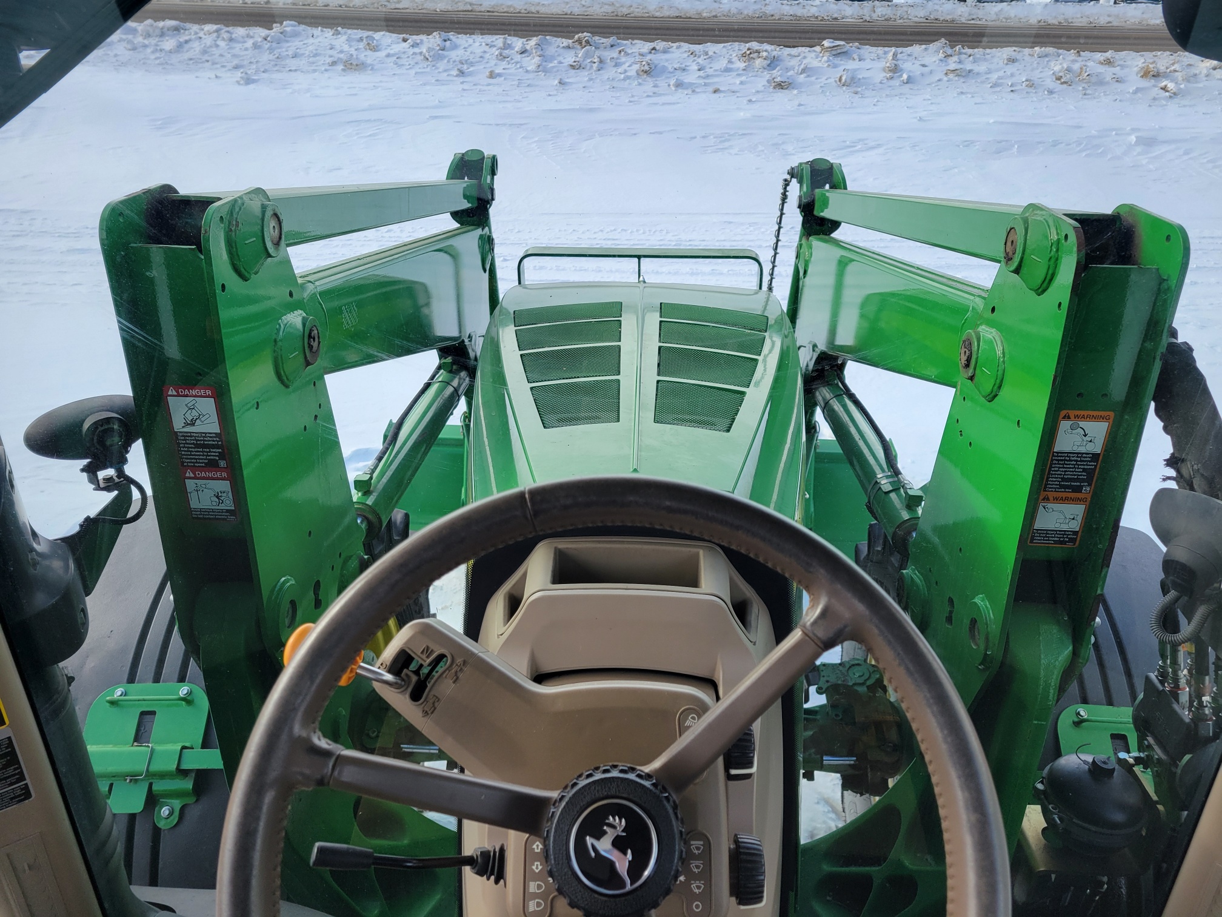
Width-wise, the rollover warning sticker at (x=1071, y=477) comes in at 9 cm.
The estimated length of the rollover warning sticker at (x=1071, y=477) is 27 cm.
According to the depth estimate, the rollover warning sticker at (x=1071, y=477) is 218 cm from the camera.
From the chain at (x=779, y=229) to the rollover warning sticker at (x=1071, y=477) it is 151 cm.
